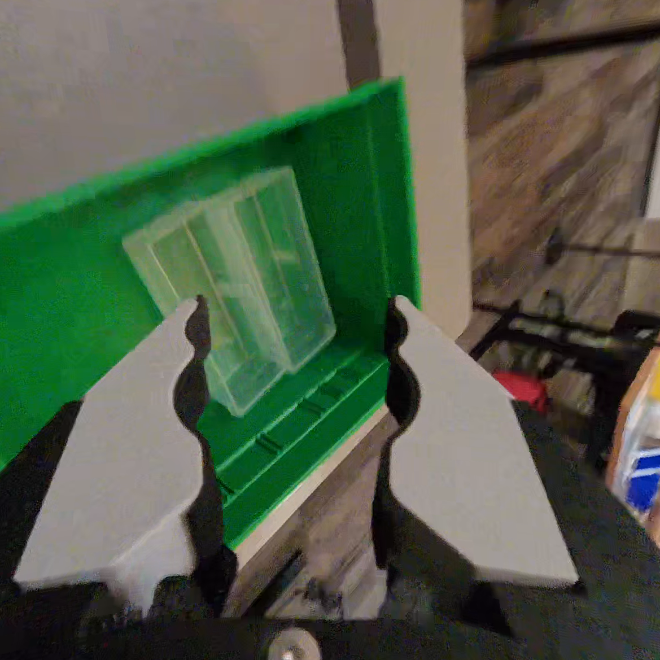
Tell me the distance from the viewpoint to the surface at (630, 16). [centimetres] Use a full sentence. The camera is separated from the surface at (630, 16) by 281.7 centimetres.
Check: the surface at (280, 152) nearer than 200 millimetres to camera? No.
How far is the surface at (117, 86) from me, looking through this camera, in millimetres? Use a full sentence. The surface at (117, 86) appears at a camera distance of 255 millimetres.
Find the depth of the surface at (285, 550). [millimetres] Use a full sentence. The depth of the surface at (285, 550) is 1638 millimetres.
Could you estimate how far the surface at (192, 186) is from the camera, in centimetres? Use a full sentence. Along the camera's viewing axis, the surface at (192, 186) is 30.1 centimetres out.
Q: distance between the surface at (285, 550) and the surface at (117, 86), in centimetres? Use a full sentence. The actual distance between the surface at (285, 550) and the surface at (117, 86) is close to 167.9 centimetres.
